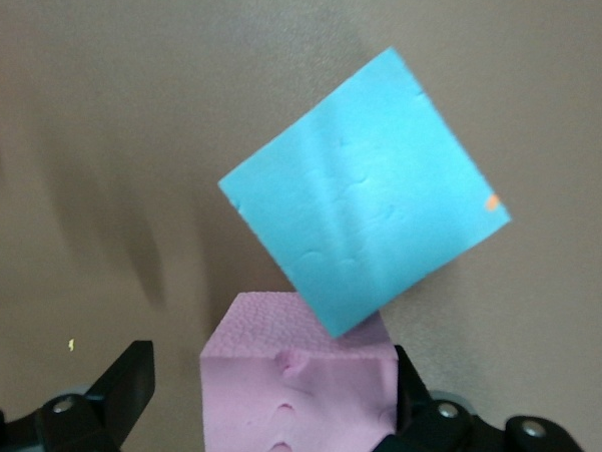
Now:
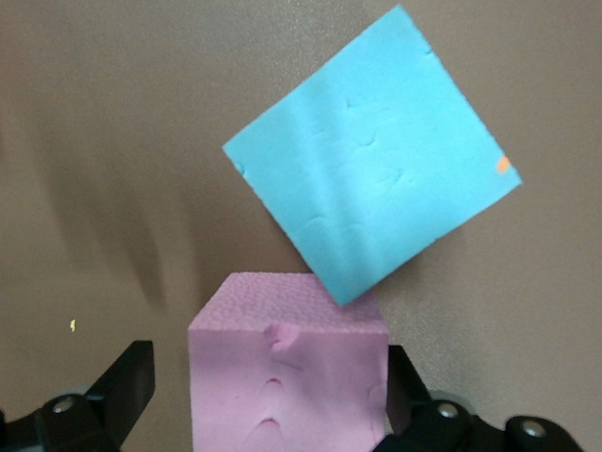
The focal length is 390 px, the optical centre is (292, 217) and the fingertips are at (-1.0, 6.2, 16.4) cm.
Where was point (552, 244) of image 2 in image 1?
[544, 268]
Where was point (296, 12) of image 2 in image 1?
[293, 40]
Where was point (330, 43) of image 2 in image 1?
[326, 70]
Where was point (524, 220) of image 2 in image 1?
[516, 246]
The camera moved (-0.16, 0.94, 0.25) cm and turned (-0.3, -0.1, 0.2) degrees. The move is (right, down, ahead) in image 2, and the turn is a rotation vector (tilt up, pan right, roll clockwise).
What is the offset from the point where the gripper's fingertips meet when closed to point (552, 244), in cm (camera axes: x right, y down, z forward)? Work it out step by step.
Same point in image 1: (544, 268)
Lens distortion: small
With the camera's turn undone = (544, 268) rotated by (0.3, 0.1, -0.2) degrees = (545, 265)
Parallax in y = 265 - 244 = 21 px
Pixels from centre = 265 - 217 = 48 px
Depth = (focal length * move down - pixels from centre * move ahead) / parallax = (390 * 0.94 - 48 * 0.25) / 21 = (366.6 - 12) / 21 = 354.6 / 21 = 16.9 cm
Right of the camera = (x - centre x) * depth / focal length = (552 - 292) * 16.9 / 390 = 11.3 cm
Down from the camera = (y - centre y) * depth / focal length = (244 - 217) * 16.9 / 390 = 1.2 cm
From the fingertips = (right, down, depth) - fingertips = (11.3, 1.2, 16.9) - (-1.0, 6.2, 16.4) = (12.3, -5.0, 0.5) cm
Between the fingers? no
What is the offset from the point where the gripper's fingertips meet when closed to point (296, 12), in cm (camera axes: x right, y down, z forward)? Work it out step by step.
Same point in image 1: (293, 40)
Lens distortion: small
With the camera's turn undone = (293, 40) rotated by (0.3, 0.1, -0.2) degrees = (293, 38)
Parallax in y = 38 - 12 = 26 px
Pixels from centre = 38 - 217 = -179 px
Depth = (focal length * move down - pixels from centre * move ahead) / parallax = (390 * 0.94 - (-179) * 0.25) / 26 = (366.6 - (-44.75)) / 26 = 411.35 / 26 = 15.8 cm
Right of the camera = (x - centre x) * depth / focal length = (296 - 292) * 15.8 / 390 = 0.2 cm
Down from the camera = (y - centre y) * depth / focal length = (12 - 217) * 15.8 / 390 = -8.3 cm
From the fingertips = (right, down, depth) - fingertips = (0.2, -8.3, 15.8) - (-1.0, 6.2, 16.4) = (1.2, -14.5, -0.6) cm
Between the fingers? no
